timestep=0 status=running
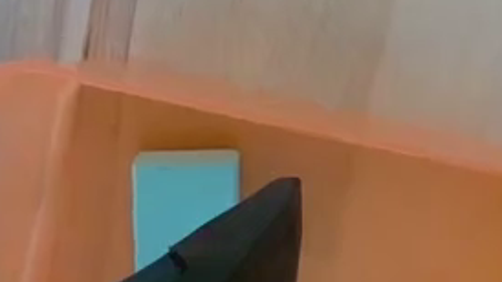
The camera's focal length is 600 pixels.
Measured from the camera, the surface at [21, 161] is 19.5 centimeters away.
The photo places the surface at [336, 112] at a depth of 19.5 centimeters.
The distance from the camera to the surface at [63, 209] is 19.9 centimeters.
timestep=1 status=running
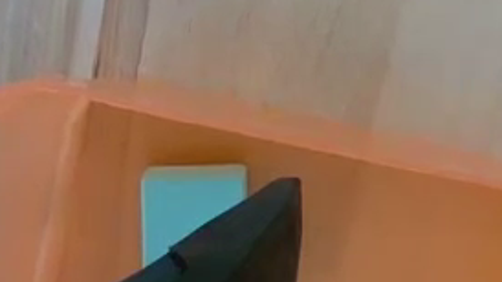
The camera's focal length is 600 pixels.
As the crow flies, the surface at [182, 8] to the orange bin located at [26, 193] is 7.3 centimeters.
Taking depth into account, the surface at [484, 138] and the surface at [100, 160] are 12.7 centimeters apart.
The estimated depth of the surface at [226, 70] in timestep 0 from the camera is 19.0 centimeters.
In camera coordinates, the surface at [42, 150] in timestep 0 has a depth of 19.4 centimeters.
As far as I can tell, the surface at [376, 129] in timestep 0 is 19.7 centimeters from the camera.
